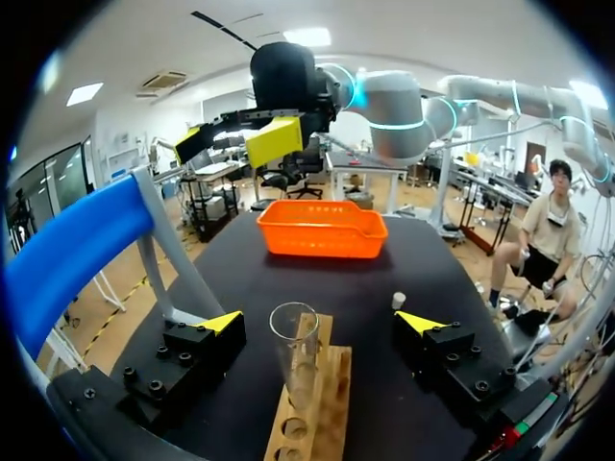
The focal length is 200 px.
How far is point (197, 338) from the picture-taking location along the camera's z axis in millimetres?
64

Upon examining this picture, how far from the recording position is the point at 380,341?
279mm

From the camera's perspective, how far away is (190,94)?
3323 millimetres

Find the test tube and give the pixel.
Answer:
[293, 356]

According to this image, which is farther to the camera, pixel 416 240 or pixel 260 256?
pixel 416 240

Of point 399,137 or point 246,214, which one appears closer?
point 399,137

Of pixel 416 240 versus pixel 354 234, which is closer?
pixel 354 234

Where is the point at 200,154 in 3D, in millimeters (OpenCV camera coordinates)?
(-1291, -954, 1846)

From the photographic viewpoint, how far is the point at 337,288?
389 mm

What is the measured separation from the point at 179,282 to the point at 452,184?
19.371ft

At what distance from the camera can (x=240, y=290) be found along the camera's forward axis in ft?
1.244

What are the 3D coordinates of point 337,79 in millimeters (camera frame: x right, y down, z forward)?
(30, -234, 227)

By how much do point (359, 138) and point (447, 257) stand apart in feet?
15.938

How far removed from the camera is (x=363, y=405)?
18.9cm

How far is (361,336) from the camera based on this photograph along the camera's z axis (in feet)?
0.951

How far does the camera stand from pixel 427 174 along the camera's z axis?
4105 mm

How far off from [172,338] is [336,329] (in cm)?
27.8

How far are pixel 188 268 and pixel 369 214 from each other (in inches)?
18.20
